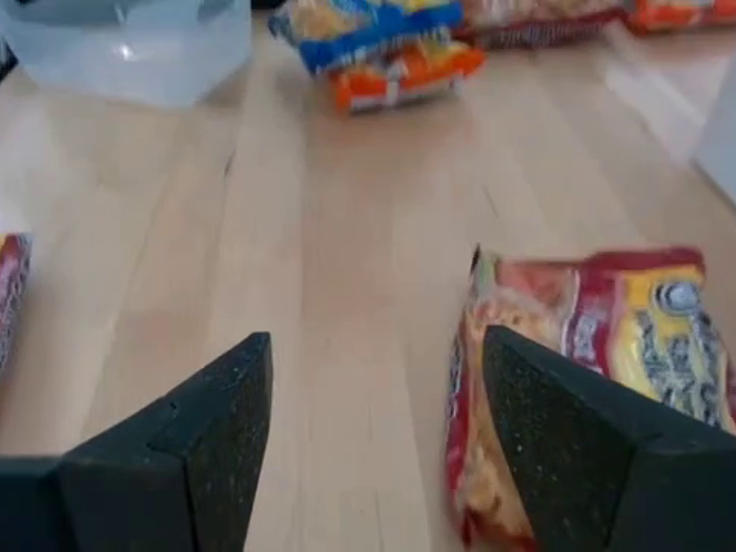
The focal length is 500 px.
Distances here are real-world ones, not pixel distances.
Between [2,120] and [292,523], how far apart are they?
0.40 metres

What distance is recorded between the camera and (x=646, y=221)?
29.2 centimetres

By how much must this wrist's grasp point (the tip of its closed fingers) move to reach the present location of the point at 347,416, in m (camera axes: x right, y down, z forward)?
(-0.010, 0.039, 0.097)

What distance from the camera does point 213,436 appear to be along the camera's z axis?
0.221 ft

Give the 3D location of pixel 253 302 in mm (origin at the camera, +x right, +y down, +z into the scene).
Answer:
(-58, 14, 250)

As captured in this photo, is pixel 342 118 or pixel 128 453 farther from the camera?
pixel 342 118

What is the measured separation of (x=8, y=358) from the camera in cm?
22.5

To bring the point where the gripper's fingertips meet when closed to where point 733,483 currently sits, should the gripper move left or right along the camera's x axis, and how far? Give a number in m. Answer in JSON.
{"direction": "right", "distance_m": 0.034}

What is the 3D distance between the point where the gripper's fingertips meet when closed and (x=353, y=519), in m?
0.10

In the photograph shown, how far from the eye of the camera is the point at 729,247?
0.28 m

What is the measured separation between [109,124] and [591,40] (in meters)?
0.41

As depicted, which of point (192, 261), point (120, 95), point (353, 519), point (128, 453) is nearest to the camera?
point (128, 453)

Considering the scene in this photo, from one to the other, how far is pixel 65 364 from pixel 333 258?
0.465 feet

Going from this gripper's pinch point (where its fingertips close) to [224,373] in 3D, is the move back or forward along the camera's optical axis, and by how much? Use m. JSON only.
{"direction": "back", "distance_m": 0.028}

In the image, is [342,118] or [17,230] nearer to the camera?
[17,230]

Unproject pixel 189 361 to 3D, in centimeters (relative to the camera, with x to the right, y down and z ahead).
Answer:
(-8.3, 3.9, 22.5)

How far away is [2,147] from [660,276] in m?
0.43

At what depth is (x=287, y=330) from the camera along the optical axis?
9.39 inches

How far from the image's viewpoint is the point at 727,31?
1.499 ft

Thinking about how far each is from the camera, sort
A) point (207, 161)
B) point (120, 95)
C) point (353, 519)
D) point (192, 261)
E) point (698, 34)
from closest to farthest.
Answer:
point (353, 519) < point (192, 261) < point (207, 161) < point (120, 95) < point (698, 34)

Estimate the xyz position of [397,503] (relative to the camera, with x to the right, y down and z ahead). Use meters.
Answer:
(0.010, 0.082, 0.182)

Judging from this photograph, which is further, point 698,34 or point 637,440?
point 698,34

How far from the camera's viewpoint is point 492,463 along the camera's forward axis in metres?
0.17

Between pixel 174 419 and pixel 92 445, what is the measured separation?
0.034ft

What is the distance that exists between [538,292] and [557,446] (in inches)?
5.86

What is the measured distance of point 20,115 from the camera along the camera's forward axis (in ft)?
1.26

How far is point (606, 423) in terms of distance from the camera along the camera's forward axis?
0.07m
